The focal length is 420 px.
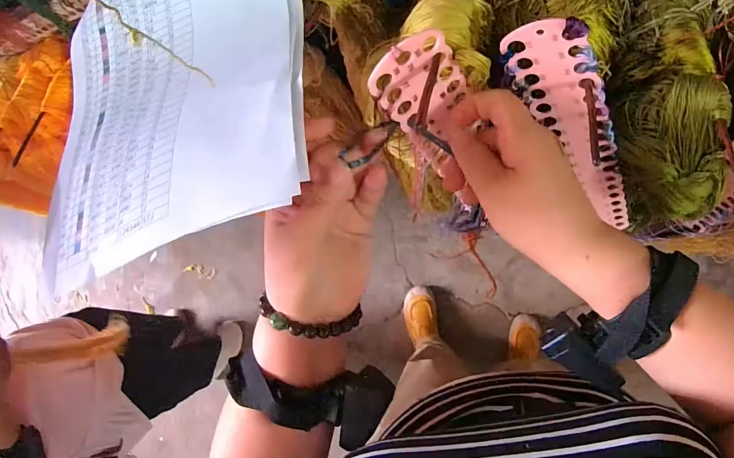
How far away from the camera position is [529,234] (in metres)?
0.237

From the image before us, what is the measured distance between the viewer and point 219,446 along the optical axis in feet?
0.981

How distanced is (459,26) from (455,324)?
3.703 ft

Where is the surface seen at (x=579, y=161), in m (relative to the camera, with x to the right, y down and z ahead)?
(0.185, -0.062, 0.331)

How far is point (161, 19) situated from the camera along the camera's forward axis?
284mm

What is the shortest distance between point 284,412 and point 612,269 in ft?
0.770

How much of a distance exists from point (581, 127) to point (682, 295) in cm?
15.6

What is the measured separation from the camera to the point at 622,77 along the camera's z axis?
0.284 m

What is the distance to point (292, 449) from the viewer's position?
0.914ft

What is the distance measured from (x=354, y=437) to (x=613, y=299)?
0.696ft

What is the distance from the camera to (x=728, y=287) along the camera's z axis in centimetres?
111.2

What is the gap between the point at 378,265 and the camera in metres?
1.293

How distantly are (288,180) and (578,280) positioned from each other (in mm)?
179

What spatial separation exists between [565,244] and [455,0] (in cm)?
17.8

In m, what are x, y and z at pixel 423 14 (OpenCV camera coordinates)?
(0.032, -0.144, 0.252)

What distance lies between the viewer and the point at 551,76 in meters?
0.253

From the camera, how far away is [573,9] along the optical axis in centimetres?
25.5

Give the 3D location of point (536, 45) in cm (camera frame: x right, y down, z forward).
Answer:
(10.3, -12.0, 23.4)
